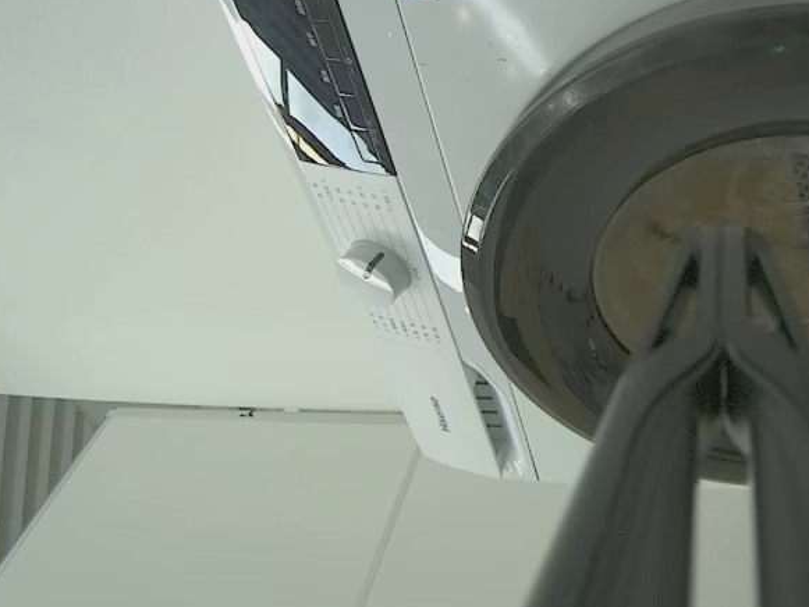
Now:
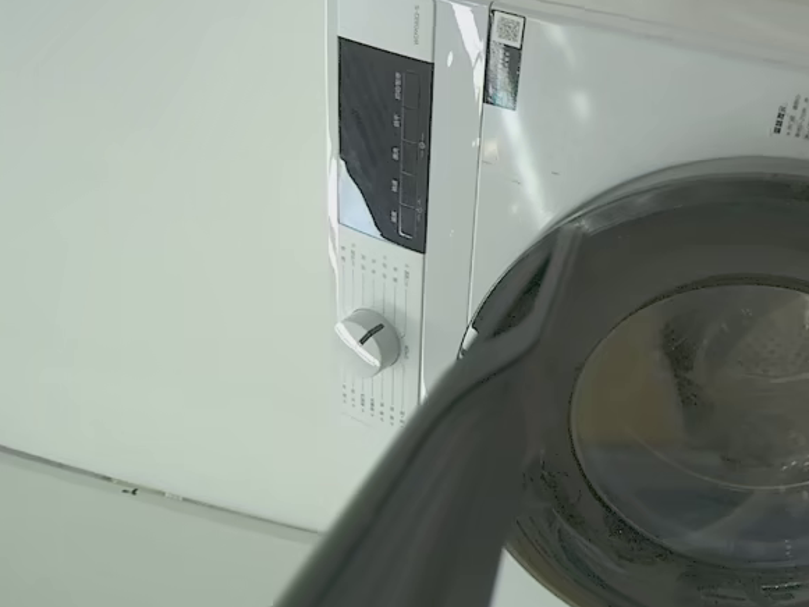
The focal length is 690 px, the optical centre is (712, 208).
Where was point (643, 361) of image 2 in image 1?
[659, 234]
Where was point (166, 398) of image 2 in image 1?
[246, 331]
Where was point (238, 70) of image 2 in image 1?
[180, 1]
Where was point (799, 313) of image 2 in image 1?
out of view
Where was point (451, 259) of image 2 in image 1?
[425, 175]
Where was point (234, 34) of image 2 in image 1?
out of view
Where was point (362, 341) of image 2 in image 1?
[369, 272]
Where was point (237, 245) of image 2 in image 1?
[252, 179]
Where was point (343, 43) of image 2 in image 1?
out of view
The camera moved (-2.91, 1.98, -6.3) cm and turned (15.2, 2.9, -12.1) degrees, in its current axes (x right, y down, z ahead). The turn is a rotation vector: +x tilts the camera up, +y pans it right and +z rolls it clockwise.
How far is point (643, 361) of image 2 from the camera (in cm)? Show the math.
Same point in image 1: (659, 234)
Lens distortion: small
Corrected for the turn = (659, 234) rotated by (-15.2, -2.9, 12.1) degrees = (596, 407)
Shift in x = 596 - 643 = -47 px
Pixels from centre = 596 - 712 = -116 px
Depth = (focal length * move right - pixels from centre * move ahead) / shift = (690 * (-2.91) - (-116) * (-6.3)) / (-47) = (-2007.9 - 730.8) / (-47) = -2738.7 / (-47) = 58.3 cm
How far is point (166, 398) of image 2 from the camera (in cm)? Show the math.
Same point in image 1: (246, 331)
Lens distortion: too large to triangulate
Depth by eye: about 141.2 cm
